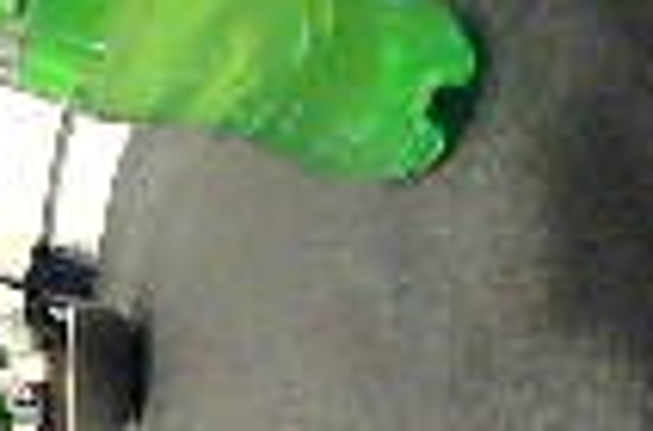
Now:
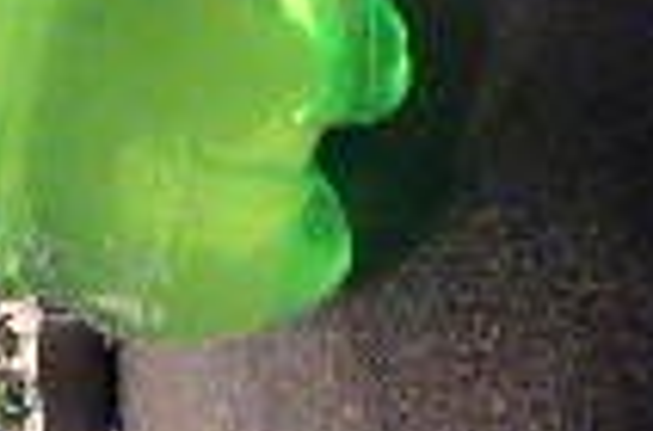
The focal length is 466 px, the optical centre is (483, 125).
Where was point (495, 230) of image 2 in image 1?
[502, 119]
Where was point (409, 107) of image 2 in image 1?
[464, 83]
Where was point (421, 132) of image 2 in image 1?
[470, 91]
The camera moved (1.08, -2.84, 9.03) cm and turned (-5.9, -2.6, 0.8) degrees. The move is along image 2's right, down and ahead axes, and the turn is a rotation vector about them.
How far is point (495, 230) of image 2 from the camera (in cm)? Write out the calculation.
Match in image 1: (502, 119)
Lens distortion: small
Without the rotation = (502, 119) rotated by (5.9, 2.6, -0.8) degrees = (523, 70)
Disparity in y = 70 - 230 = -160 px
Pixels from centre = 70 - 125 = -55 px
Depth = (focal length * move down - pixels from centre * move ahead) / disparity = (466 * (-2.84) - (-55) * 9.03) / (-160) = (-1323.44 - (-496.65)) / (-160) = -826.79 / (-160) = 5.2 cm
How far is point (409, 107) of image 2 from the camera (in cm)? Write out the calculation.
Match in image 1: (464, 83)
Lens distortion: small
Without the rotation = (464, 83) rotated by (5.9, 2.6, -0.8) degrees = (484, 34)
Disparity in x = 484 - 409 = 75 px
Pixels from centre = 484 - 483 = 1 px
Depth = (focal length * move right - pixels from centre * move ahead) / disparity = (466 * 1.08 - 1 * 9.03) / 75 = (503.28 - 9.03) / 75 = 494.25 / 75 = 6.6 cm
